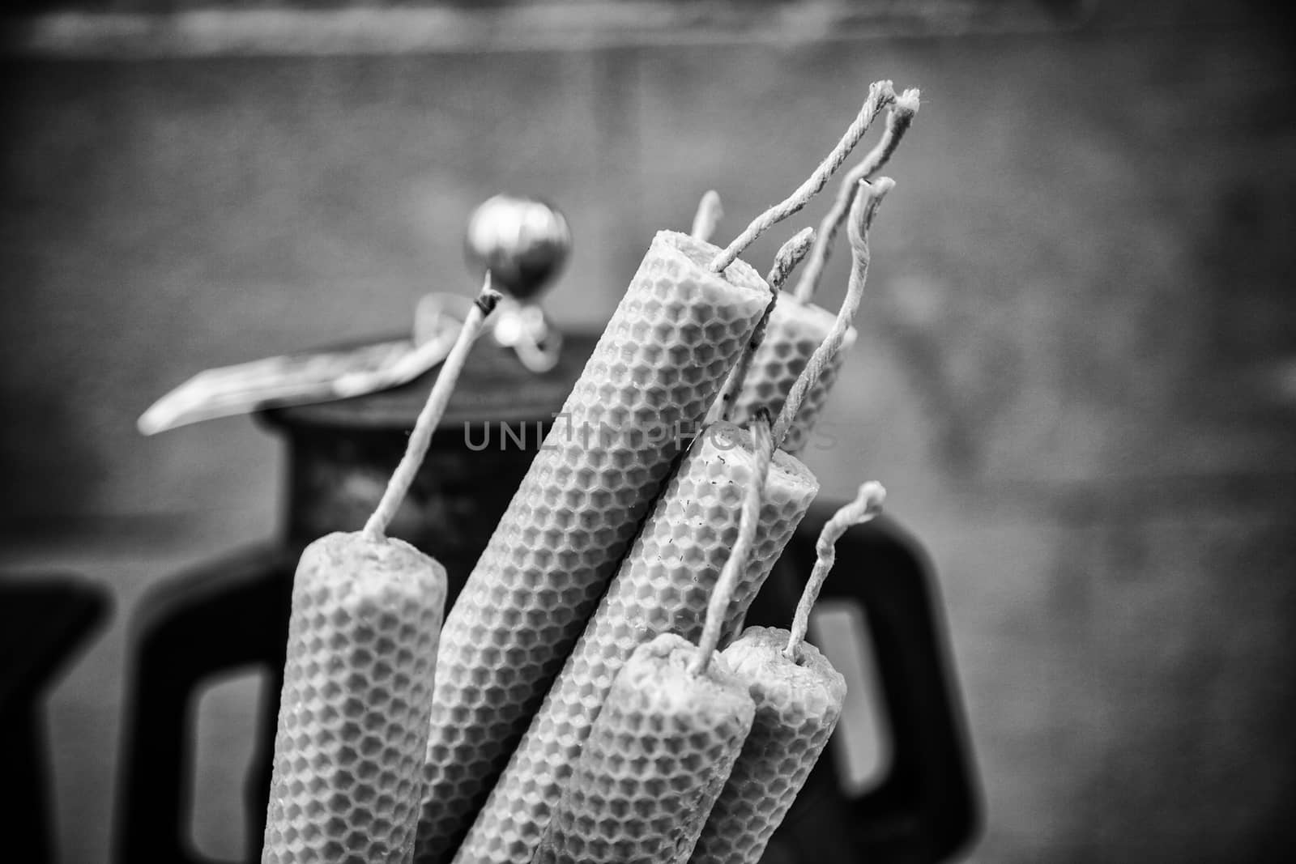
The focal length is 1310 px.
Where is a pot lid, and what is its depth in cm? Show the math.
Position in the image: (470, 401)
Edge pixels: (270, 423), (583, 367)
Span in pixels = sqrt((583 - 270)**2 + (423 - 367)**2) = 318 px
True span ~ 8.5 cm
Depth = focal length * true span / span in pixels = 1310 * 8.5 / 318 = 35.0 cm
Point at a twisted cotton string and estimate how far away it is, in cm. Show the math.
Position in the image: (849, 302)
Edge pixels: (779, 444), (885, 177)
Span in pixels = sqrt((885 - 779)**2 + (444 - 177)**2) = 287 px
True span ~ 5.3 cm
Depth = focal length * true span / span in pixels = 1310 * 5.3 / 287 = 24.2 cm
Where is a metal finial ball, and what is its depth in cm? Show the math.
Position in the image: (517, 242)
Edge pixels: (473, 211), (557, 271)
Span in pixels = sqrt((557 - 473)**2 + (271 - 211)**2) = 103 px
True span ~ 3.1 cm
Depth = focal length * true span / span in pixels = 1310 * 3.1 / 103 = 39.4 cm
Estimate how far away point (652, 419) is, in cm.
24.9
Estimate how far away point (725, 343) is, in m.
0.244
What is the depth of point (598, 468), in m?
0.253
